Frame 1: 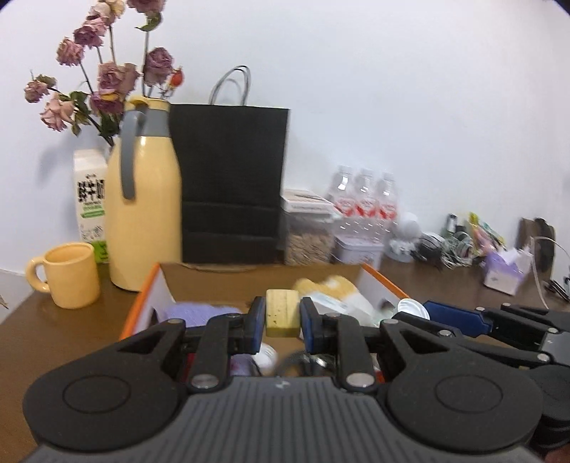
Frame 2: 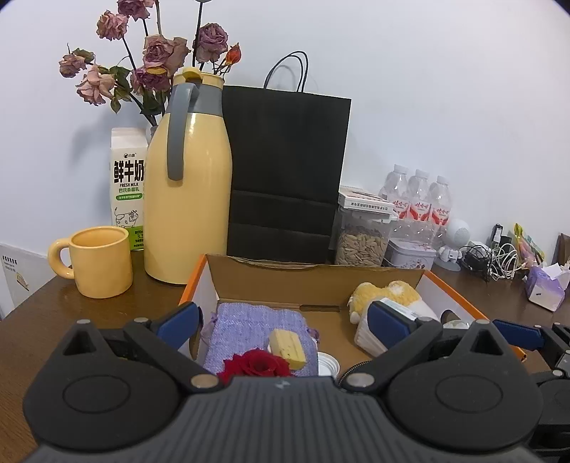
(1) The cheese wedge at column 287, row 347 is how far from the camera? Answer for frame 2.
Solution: around 18.2 centimeters
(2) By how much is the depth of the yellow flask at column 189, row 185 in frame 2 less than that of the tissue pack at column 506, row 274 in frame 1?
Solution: 15.8 centimeters
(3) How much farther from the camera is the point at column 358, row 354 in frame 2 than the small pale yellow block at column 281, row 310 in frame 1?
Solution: 14.8 centimeters
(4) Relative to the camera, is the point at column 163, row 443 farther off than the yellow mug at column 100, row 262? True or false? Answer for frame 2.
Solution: false
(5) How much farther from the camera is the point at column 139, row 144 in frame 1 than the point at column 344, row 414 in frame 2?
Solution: 29.4 centimeters
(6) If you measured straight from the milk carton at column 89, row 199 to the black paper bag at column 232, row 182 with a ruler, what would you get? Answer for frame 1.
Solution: around 29.3 centimeters
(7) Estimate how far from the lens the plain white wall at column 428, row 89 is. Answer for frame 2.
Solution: around 51.7 centimeters
